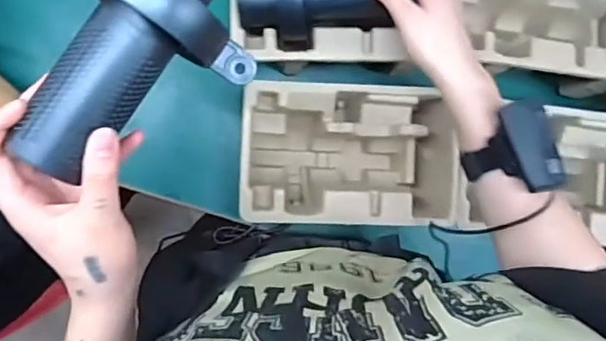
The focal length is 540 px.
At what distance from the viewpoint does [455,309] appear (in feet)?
0.94

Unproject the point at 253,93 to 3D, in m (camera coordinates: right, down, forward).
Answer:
(-0.051, -0.079, 0.538)

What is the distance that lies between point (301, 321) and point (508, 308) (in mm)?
107

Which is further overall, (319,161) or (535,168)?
(319,161)

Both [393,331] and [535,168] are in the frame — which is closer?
[393,331]

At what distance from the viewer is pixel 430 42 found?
466 millimetres

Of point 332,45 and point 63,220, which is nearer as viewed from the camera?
point 63,220

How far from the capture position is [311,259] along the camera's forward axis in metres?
0.42

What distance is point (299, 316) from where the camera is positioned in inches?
11.97

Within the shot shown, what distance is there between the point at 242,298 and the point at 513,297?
15.4 centimetres

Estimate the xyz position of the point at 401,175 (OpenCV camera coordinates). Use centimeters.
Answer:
(11.1, 0.4, 62.1)

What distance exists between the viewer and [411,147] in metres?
0.61

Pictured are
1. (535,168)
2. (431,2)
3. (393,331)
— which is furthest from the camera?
(431,2)

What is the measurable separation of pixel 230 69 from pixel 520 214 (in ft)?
0.82

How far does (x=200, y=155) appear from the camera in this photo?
646 millimetres

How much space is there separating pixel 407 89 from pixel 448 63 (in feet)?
0.32

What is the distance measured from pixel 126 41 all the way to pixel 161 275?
386 millimetres

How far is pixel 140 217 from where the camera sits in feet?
3.71

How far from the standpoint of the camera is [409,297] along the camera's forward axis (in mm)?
308

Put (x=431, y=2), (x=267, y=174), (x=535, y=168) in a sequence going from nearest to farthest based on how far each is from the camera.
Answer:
(x=535, y=168) < (x=431, y=2) < (x=267, y=174)

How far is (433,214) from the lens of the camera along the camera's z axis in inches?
24.63

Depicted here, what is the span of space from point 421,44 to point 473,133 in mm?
90

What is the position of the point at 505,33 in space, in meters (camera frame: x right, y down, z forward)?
(0.259, -0.177, 0.681)
